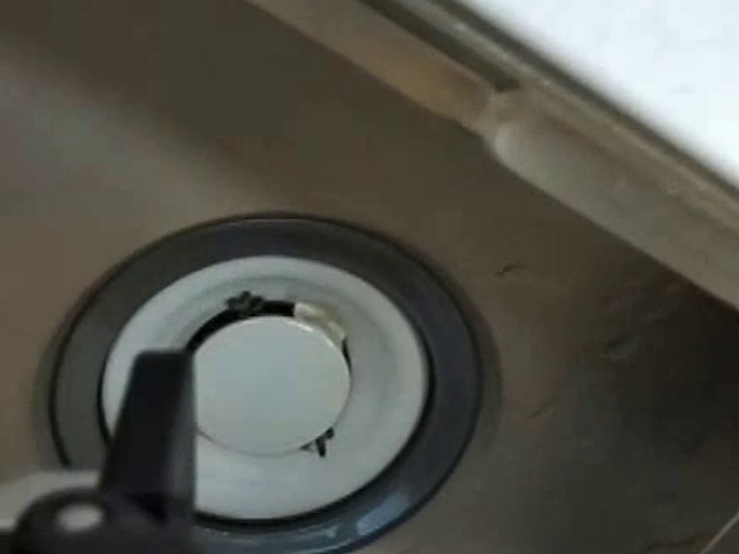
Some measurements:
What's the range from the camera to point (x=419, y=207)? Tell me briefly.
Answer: The depth of point (x=419, y=207) is 494 millimetres.
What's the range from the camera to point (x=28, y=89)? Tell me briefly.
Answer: The depth of point (x=28, y=89) is 439 millimetres.
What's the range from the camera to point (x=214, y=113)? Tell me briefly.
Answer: The depth of point (x=214, y=113) is 456 millimetres.
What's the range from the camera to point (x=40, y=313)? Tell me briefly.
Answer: The depth of point (x=40, y=313) is 495 millimetres.
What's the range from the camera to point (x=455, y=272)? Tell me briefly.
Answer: The depth of point (x=455, y=272) is 517 millimetres.
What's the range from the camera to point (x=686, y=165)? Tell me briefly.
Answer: The depth of point (x=686, y=165) is 267 millimetres.
